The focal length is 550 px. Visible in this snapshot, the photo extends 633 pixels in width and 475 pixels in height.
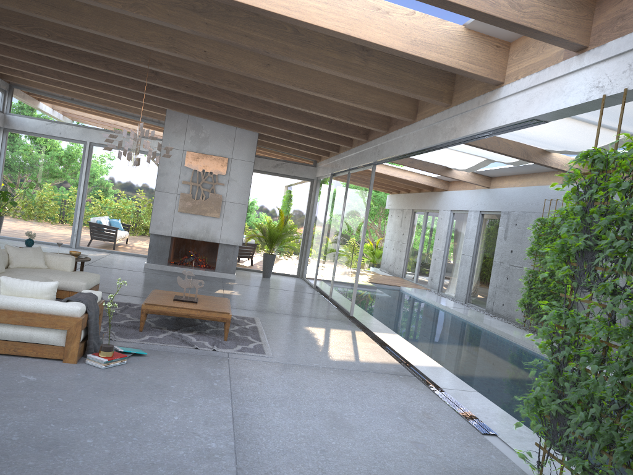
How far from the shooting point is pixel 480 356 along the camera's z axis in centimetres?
832

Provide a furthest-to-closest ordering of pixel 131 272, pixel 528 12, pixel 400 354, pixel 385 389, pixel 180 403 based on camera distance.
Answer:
pixel 131 272, pixel 400 354, pixel 385 389, pixel 180 403, pixel 528 12

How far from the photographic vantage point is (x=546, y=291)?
10707 mm

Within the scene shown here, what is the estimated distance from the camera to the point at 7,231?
13.5m

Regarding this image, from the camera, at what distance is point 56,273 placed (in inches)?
305

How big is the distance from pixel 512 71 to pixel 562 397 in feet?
9.53

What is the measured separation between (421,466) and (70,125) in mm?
12600

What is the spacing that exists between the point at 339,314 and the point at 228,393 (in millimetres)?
5188

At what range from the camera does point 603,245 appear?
3.37m

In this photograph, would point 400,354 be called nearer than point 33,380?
No

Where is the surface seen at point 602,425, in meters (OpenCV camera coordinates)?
(1.69, 1.11, 3.23)

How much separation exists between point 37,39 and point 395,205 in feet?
48.5

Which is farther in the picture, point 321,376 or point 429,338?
point 429,338

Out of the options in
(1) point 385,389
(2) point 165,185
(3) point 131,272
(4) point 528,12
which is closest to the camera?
(4) point 528,12

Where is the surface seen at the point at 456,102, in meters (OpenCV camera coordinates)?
(1.57, -1.51, 6.13)

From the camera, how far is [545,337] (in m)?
3.84

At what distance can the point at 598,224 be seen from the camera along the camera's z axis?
333 cm

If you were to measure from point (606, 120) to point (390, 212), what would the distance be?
14421mm

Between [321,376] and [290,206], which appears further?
[290,206]

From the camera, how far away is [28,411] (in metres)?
3.80

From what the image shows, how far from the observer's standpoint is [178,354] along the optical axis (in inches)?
227

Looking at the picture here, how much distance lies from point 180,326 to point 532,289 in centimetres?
747

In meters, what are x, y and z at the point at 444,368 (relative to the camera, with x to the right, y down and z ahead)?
(1.62, 1.66, 6.95)
